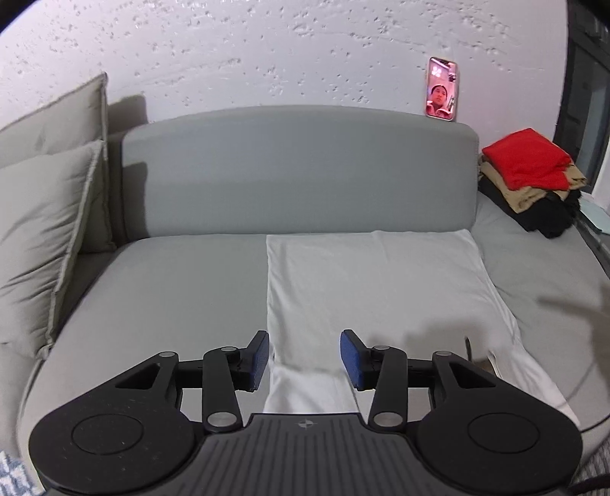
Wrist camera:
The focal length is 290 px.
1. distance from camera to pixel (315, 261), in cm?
Depth: 51.6 cm.
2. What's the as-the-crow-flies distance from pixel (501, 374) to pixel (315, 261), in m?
Approximately 0.371 m.
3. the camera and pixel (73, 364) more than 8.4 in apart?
yep
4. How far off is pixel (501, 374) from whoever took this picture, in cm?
Maybe 31.0 cm.
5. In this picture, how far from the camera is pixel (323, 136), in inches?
It's about 21.4 in away.
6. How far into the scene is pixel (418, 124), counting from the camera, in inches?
20.8 in or so.
